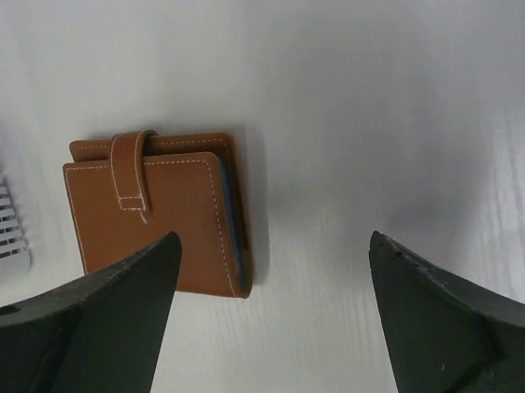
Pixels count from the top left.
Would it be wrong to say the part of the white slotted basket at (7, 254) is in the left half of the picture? no
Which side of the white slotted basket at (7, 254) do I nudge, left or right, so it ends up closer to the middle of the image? left
